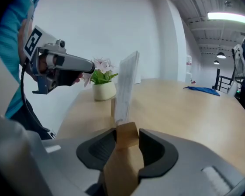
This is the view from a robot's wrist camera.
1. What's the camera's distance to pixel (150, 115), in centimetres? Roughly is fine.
Somewhere near 18 cm.
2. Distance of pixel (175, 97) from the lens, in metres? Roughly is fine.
About 0.25 m.
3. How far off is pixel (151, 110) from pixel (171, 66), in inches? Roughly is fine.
About 45 in.
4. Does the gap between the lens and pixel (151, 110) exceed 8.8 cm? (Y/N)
Y.
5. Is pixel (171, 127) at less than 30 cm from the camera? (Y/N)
Y.
